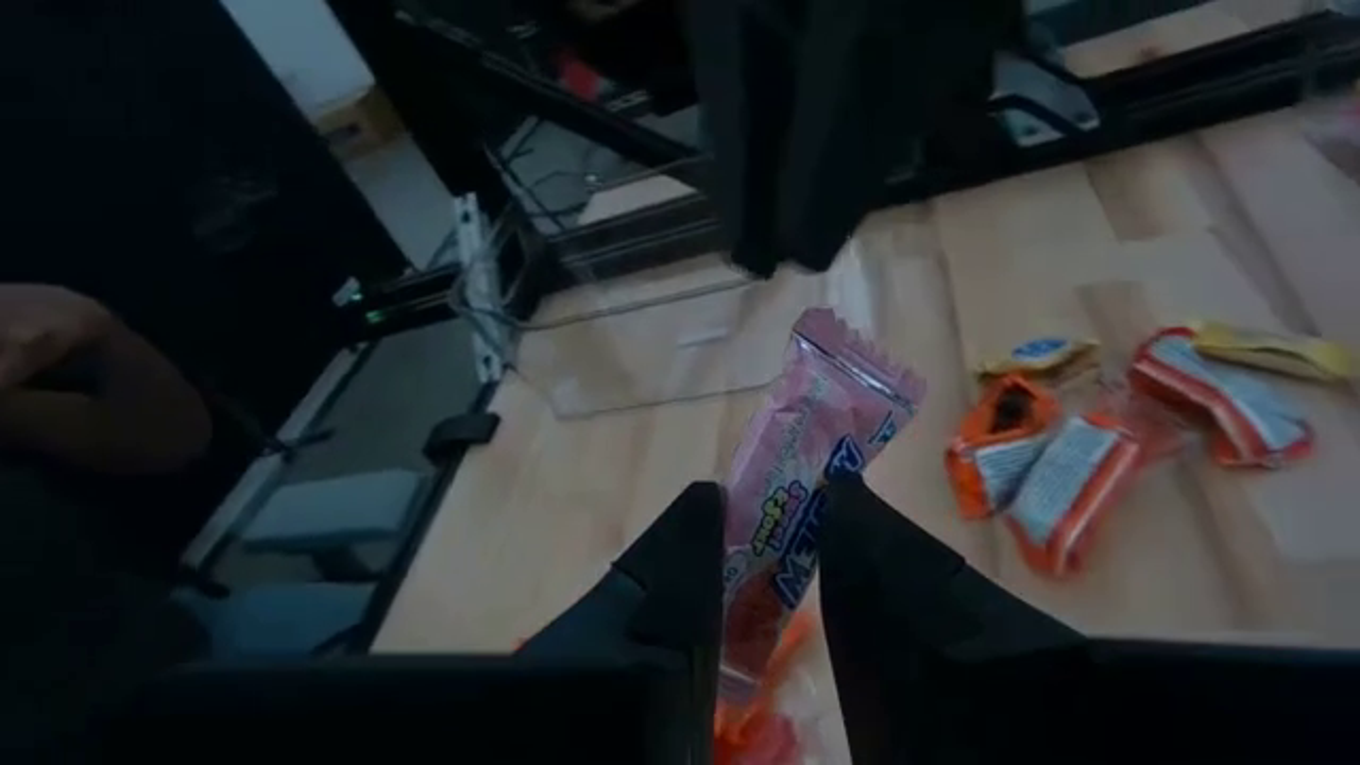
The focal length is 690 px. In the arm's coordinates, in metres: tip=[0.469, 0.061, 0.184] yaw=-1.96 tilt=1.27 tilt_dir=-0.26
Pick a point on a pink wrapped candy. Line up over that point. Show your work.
Pink wrapped candy: pixel (797, 460)
Going straight down, the gripper lands at: (752, 504)
Error right in the image: about 0.009 m
Error up in the image: about 0.005 m
Image right, in the arm's axes = (cos(yaw), sin(yaw)) = (cos(-1.96), sin(-1.96)) = (-0.379, -0.925)
Image up, in the arm's axes = (-sin(yaw), cos(yaw)) = (0.925, -0.379)
Move = error right * image right + error up * image up = 0.009 * (-0.379, -0.925) + 0.005 * (0.925, -0.379) = (0.001, -0.010) m
New position = tip + move = (0.469, 0.061) + (0.001, -0.010) = (0.470, 0.051) m
Distance to move = sqrt(0.001^2 + (-0.010)^2) = 0.010 m
Lined up to begin with (within 0.02 m)? 0.010 < 0.02, so yes
